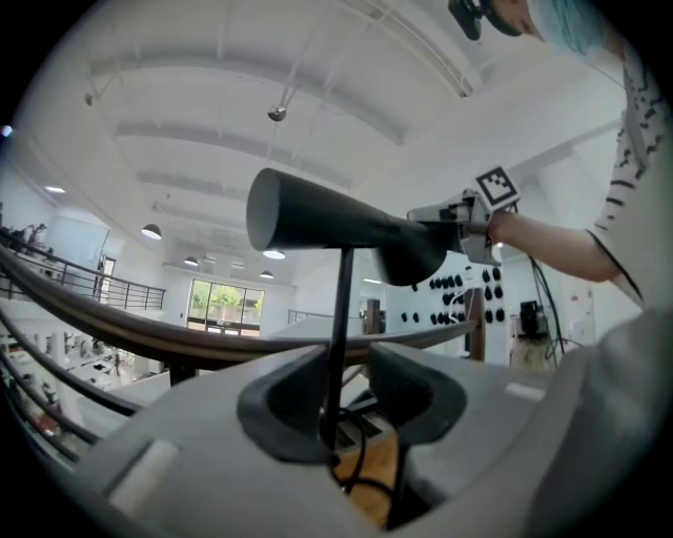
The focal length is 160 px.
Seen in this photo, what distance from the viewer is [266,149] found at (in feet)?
8.198

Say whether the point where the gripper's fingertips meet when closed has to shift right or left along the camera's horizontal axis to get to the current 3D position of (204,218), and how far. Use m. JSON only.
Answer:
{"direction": "left", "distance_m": 4.082}

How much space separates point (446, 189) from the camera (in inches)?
63.30

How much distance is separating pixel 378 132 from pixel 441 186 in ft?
4.632

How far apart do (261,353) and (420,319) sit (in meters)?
4.017

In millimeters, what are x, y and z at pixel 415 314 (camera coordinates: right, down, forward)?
(1854, 1218, 3682)

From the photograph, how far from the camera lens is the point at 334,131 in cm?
216.1

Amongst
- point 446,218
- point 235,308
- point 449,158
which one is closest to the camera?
point 446,218

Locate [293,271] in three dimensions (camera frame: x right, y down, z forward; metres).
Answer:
(-1.930, 0.214, 6.228)

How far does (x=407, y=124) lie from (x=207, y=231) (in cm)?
597.5

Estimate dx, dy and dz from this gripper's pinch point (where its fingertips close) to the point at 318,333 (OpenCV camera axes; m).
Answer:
(-0.292, 0.753, 1.688)

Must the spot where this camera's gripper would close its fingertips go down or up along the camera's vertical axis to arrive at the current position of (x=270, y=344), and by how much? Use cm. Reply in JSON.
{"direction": "down", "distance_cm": 12.5}

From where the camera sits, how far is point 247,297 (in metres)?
5.678

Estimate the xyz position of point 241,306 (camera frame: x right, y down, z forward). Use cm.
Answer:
(-390.7, 156.0, 547.6)

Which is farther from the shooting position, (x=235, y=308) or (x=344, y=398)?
(x=235, y=308)

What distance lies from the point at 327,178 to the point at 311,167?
0.398 meters

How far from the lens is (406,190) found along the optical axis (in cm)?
216.6

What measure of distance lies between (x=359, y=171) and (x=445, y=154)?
1819 millimetres

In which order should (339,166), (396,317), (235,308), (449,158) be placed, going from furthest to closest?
(235,308), (396,317), (339,166), (449,158)

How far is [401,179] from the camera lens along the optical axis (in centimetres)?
228.1

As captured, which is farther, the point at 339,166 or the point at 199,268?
the point at 199,268

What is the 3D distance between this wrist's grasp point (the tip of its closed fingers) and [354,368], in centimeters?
247.0

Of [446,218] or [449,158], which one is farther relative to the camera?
[449,158]

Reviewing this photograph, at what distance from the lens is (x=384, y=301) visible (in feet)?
13.989

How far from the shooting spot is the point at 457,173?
1470mm

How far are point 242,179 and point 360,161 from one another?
263.0 cm

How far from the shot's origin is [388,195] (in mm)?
2490
